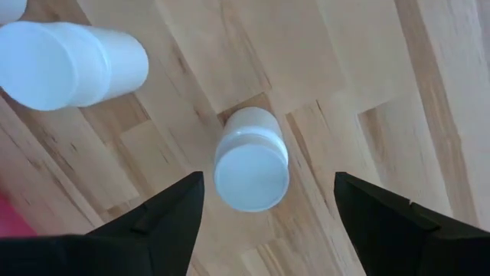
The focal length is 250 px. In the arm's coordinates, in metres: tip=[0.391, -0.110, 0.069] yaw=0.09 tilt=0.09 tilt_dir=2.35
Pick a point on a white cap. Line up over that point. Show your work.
White cap: at (251, 176)
Where the gripper would land: (271, 174)
Error right in the picture ≈ -0.009 m
Error up in the picture ≈ -0.001 m
Picture right, in the arm's axes = (cos(yaw), sin(yaw)) = (cos(0.09), sin(0.09)) = (0.996, 0.090)
Picture up, in the arm's axes = (-sin(yaw), cos(yaw)) = (-0.090, 0.996)
Move = error right × picture right + error up × picture up = -0.009 × (0.996, 0.090) + (-0.001) × (-0.090, 0.996) = (-0.009, -0.002) m
New position = tip + move = (0.391, -0.110) + (-0.009, -0.002) = (0.382, -0.112) m
Length of the move = √((-0.009)² + (-0.002)²) = 0.009 m
Lined up to begin with (within 0.02 m)? 0.009 < 0.02, so yes
